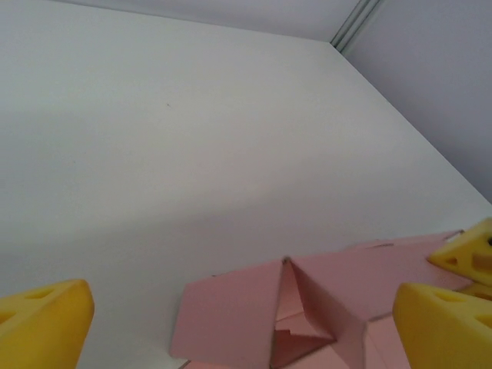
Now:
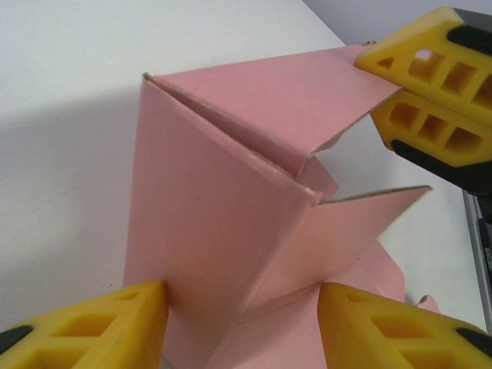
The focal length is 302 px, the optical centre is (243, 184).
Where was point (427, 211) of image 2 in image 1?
out of view
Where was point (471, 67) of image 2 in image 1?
out of view
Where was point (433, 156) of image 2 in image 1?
out of view
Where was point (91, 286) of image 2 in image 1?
out of view
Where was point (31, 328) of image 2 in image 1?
on the gripper
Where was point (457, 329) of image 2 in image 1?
on the gripper
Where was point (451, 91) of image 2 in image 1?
out of view
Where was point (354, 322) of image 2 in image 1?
on the gripper
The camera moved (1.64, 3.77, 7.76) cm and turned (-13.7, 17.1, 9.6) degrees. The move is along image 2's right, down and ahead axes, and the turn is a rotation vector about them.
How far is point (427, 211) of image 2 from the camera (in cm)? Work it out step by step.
In image 1: out of view, so can't triangulate
Depth by eye ≈ 36.7 cm
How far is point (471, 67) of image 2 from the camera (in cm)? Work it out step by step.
In image 1: out of view, so can't triangulate
Depth by eye ≈ 10.3 cm
